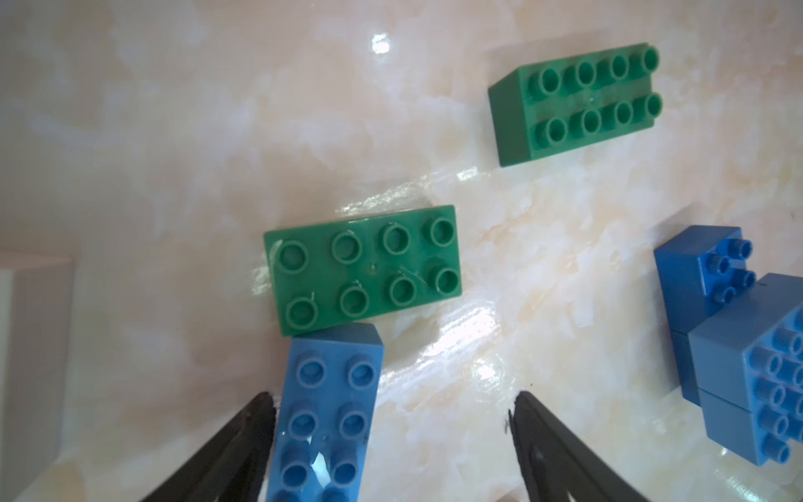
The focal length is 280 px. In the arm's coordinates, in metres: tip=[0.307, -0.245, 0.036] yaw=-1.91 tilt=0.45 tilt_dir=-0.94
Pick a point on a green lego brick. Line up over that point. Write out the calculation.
Green lego brick: at (567, 103)
Where the gripper would land: (381, 368)
Error right in the image ≈ 0.069 m
Error up in the image ≈ 0.099 m
Image right, in the arm's axes = (cos(yaw), sin(yaw)) = (cos(-1.91), sin(-1.91)) = (-0.333, -0.943)
Image up, in the arm's axes = (-sin(yaw), cos(yaw)) = (0.943, -0.333)
Move = error right · image right + error up · image up = 0.069 · (-0.333, -0.943) + 0.099 · (0.943, -0.333) = (0.070, -0.098) m
Goal = tip + move = (0.307, -0.245) + (0.070, -0.098) = (0.377, -0.343) m
Length of the move = √(0.070² + (-0.098)²) = 0.120 m
Lined up to begin with (within 0.02 m)? 0.120 ≥ 0.02, so no
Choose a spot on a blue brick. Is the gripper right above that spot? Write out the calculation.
Blue brick: at (336, 356)
Where the gripper would land: (381, 368)
Error right in the image ≈ -0.020 m
Error up in the image ≈ 0.021 m
Image right, in the arm's axes = (cos(yaw), sin(yaw)) = (cos(-1.91), sin(-1.91)) = (-0.333, -0.943)
Image up, in the arm's axes = (-sin(yaw), cos(yaw)) = (0.943, -0.333)
Move = error right · image right + error up · image up = -0.020 · (-0.333, -0.943) + 0.021 · (0.943, -0.333) = (0.026, 0.012) m
Goal = tip + move = (0.307, -0.245) + (0.026, 0.012) = (0.333, -0.233) m
Length of the move = √(0.026² + 0.012²) = 0.029 m
Lined up (within 0.02 m)? 0.029 ≥ 0.02, so no
